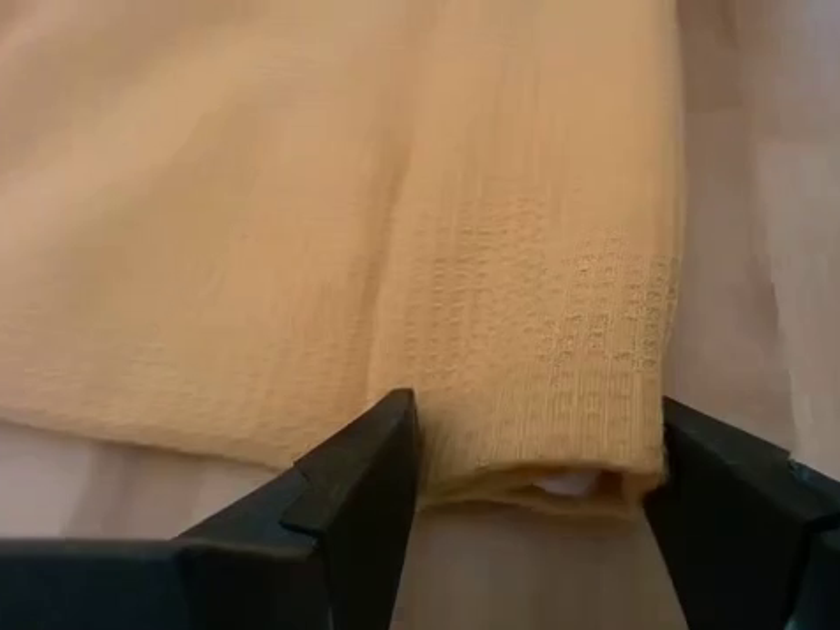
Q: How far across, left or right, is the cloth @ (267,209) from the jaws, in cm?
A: 6.0 centimeters to the left
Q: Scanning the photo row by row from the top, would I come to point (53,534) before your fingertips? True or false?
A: false
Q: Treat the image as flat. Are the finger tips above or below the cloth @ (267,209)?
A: below
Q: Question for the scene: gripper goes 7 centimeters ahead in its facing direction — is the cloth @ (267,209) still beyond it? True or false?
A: false
